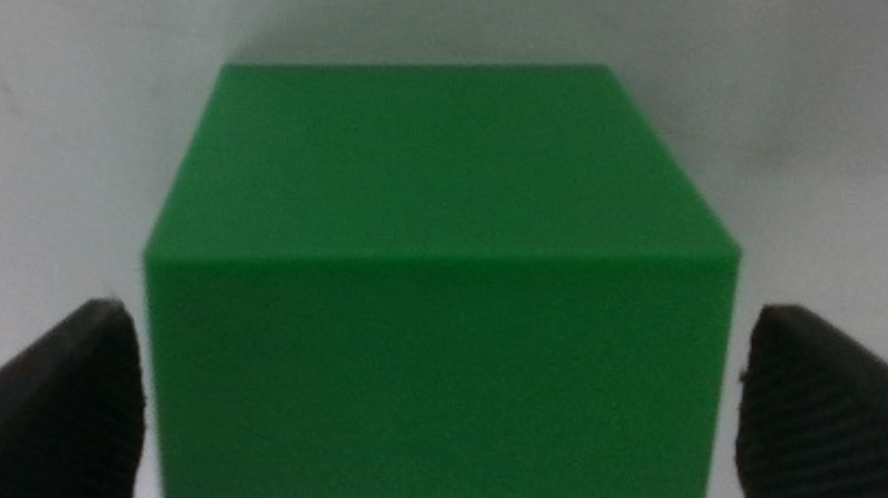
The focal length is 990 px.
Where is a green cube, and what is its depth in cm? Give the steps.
Pixel: (441, 254)
Opposite edges: (148, 286), (732, 286)
Apparent size = 732 - 148 = 584 px
Physical size ~ 5.8 cm
Depth = focal length * physical size / apparent size = 990 * 5.8 / 584 = 9.8 cm
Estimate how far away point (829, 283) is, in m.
0.148
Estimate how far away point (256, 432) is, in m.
0.102
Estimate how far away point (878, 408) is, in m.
0.090
